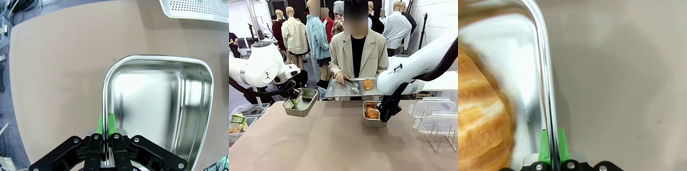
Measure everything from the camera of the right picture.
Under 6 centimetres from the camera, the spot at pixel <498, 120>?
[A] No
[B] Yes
A
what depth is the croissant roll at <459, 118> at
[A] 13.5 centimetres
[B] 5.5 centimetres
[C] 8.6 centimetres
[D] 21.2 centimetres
A
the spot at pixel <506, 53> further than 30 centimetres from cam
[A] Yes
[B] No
B
